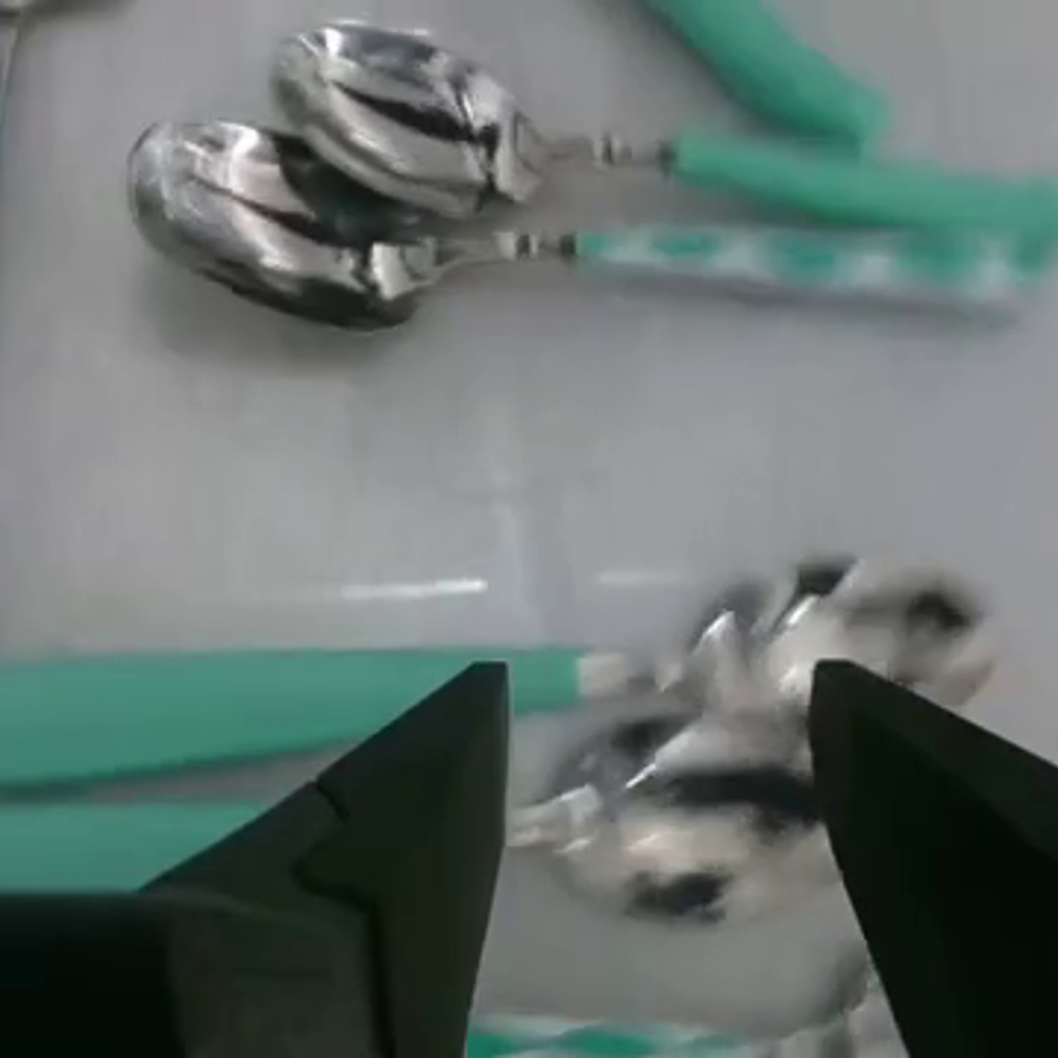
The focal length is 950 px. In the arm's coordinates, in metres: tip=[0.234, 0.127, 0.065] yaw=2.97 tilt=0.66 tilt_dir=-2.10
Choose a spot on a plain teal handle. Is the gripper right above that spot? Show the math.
Plain teal handle: at (865, 192)
Where the gripper would land: (531, 723)
Gap right in the picture: about 0.079 m
Gap up in the picture: about 0.123 m
Picture right, in the arm's axes = (cos(yaw), sin(yaw)) = (cos(2.97), sin(2.97)) = (-0.985, 0.171)
Picture up, in the arm's axes = (-sin(yaw), cos(yaw)) = (-0.171, -0.985)
Move = gap right * picture right + gap up * picture up = 0.079 * (-0.985, 0.171) + 0.123 * (-0.171, -0.985) = (-0.099, -0.108) m
Goal = tip + move = (0.234, 0.127) + (-0.099, -0.108) = (0.135, 0.019) m
Length of the move = sqrt((-0.099)^2 + (-0.108)^2) = 0.147 m
Lined up (within 0.02 m)? 0.147 >= 0.02, so no
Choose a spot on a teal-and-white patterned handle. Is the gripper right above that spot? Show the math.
Teal-and-white patterned handle: at (936, 268)
Where the gripper would land: (531, 723)
Gap right in the picture: about 0.097 m
Gap up in the picture: about 0.107 m
Picture right, in the arm's axes = (cos(yaw), sin(yaw)) = (cos(2.97), sin(2.97)) = (-0.985, 0.171)
Picture up, in the arm's axes = (-sin(yaw), cos(yaw)) = (-0.171, -0.985)
Move = gap right * picture right + gap up * picture up = 0.097 * (-0.985, 0.171) + 0.107 * (-0.171, -0.985) = (-0.114, -0.089) m
Goal = tip + move = (0.234, 0.127) + (-0.114, -0.089) = (0.120, 0.038) m
Length of the move = sqrt((-0.114)^2 + (-0.089)^2) = 0.145 m
Lined up (within 0.02 m)? 0.145 >= 0.02, so no
